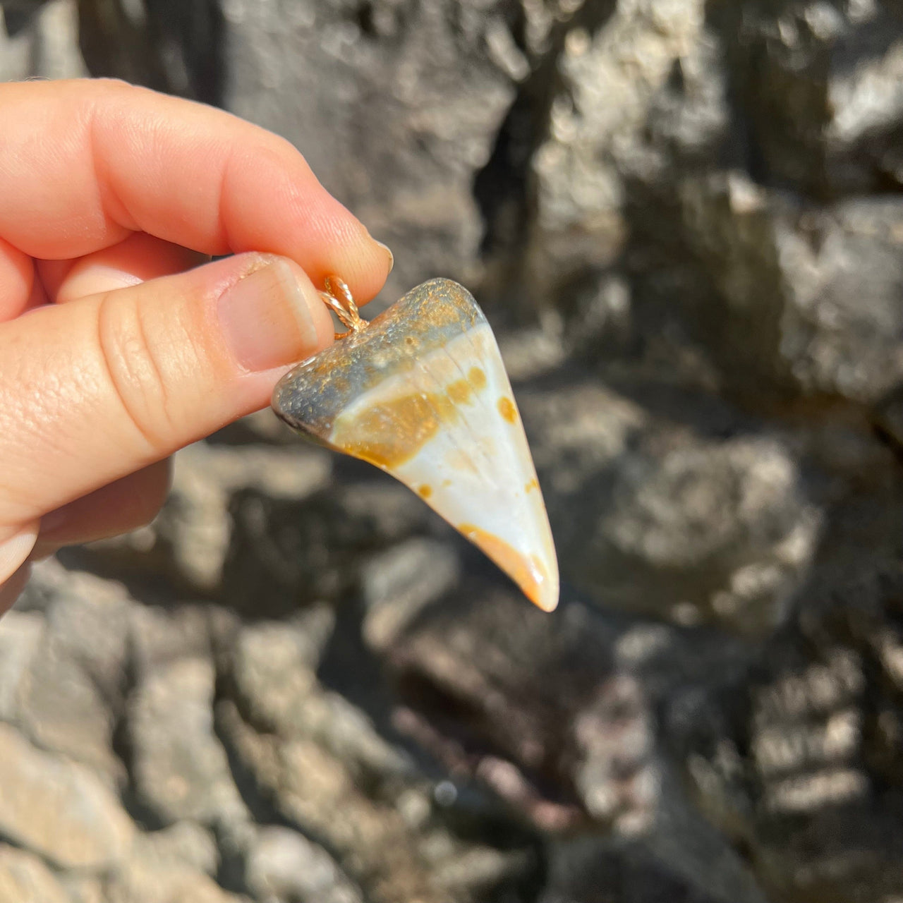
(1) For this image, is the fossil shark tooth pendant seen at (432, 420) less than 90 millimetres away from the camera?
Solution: No.
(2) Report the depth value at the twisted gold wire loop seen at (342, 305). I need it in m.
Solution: 0.162 metres.
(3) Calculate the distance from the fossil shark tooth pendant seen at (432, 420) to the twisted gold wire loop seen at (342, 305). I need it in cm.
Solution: 3.2 centimetres.
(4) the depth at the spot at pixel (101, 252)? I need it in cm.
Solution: 17.0 centimetres.
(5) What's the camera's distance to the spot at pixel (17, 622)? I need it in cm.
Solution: 20.7 centimetres.
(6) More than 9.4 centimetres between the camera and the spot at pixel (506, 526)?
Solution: Yes.
